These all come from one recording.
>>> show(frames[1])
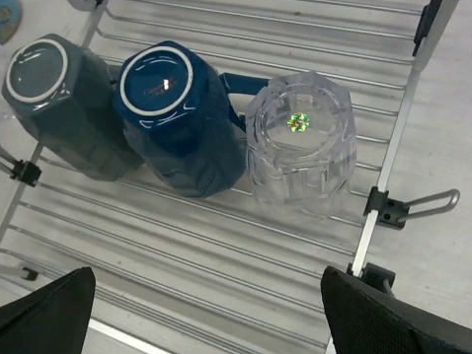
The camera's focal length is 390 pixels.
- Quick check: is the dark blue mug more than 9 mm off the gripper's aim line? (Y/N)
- Y
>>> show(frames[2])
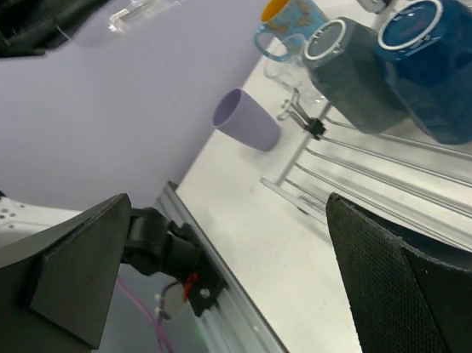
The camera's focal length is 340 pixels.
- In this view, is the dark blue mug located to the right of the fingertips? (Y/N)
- Y
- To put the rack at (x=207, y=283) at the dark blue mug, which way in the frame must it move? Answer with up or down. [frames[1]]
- up
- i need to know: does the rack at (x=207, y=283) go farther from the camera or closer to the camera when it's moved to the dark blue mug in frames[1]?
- closer
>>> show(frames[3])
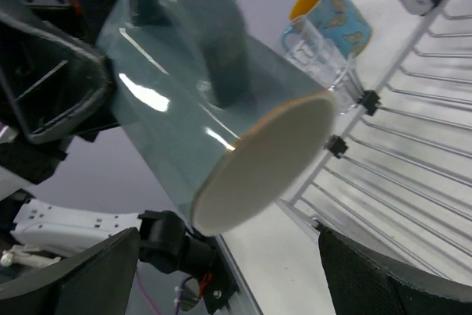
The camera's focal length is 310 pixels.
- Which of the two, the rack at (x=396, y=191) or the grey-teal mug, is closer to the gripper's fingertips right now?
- the grey-teal mug
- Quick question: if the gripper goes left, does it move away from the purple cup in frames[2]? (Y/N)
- Y
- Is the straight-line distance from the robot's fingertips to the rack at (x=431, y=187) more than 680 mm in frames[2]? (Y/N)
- N
